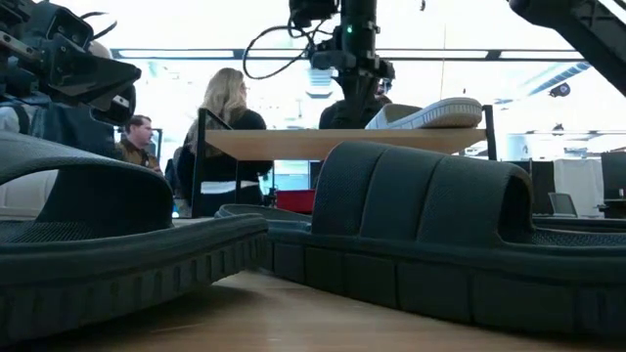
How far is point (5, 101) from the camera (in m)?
0.38
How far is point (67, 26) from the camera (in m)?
0.37
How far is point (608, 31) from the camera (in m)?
0.39
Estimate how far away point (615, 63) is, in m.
0.39
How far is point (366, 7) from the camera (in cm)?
46.9
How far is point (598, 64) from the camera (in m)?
0.41
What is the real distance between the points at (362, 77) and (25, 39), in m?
0.41
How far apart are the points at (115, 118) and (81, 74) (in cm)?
9.0
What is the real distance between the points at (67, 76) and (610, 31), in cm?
62.6
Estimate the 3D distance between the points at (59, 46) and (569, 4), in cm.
59.3
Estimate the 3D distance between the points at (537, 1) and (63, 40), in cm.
57.3
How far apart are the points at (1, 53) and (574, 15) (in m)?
0.64
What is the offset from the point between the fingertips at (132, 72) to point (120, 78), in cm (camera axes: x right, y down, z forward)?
-1.1, 0.7, -0.3
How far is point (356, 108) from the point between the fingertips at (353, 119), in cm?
2.4
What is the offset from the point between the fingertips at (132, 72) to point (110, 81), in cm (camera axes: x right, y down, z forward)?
-2.1, 1.1, -0.5
